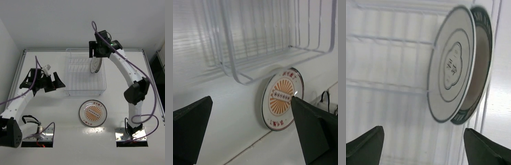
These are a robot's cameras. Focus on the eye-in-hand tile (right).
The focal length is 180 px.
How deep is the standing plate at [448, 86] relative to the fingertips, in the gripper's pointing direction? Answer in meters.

0.114 m

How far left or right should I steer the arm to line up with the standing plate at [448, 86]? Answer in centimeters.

right by 3.8 cm

